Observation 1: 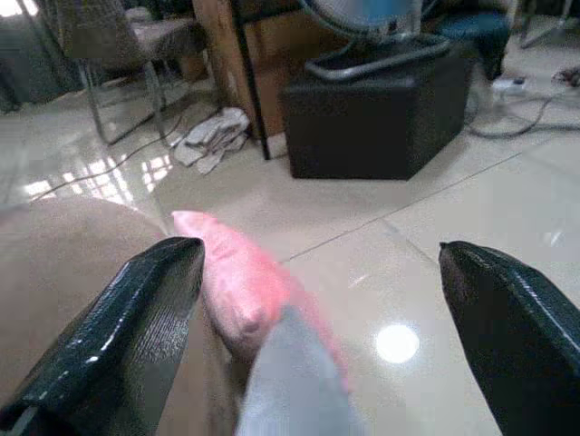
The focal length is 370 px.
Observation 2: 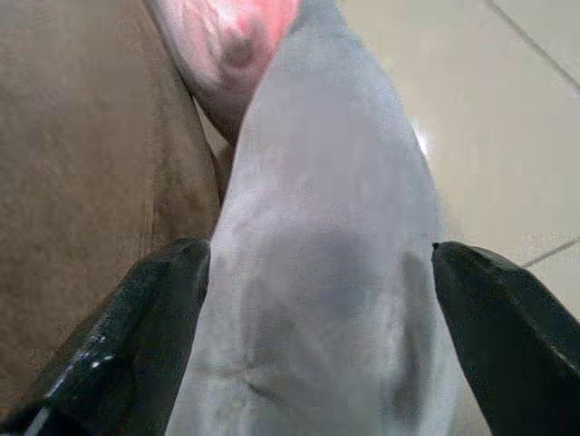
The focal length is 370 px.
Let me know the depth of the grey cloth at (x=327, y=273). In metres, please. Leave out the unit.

0.111

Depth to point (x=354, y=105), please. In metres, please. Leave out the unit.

0.147

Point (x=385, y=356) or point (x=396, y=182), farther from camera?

point (x=396, y=182)

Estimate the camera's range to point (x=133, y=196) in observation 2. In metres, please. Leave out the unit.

0.170

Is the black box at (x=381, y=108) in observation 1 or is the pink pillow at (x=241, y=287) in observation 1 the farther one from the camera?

black box

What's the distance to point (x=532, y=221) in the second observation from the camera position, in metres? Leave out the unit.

0.484

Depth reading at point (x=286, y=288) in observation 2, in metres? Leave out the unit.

0.111

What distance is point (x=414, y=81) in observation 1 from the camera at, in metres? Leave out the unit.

0.903

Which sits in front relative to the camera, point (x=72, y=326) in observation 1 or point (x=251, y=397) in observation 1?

point (x=72, y=326) in observation 1

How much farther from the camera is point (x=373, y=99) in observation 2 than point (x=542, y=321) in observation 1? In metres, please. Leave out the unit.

0.090

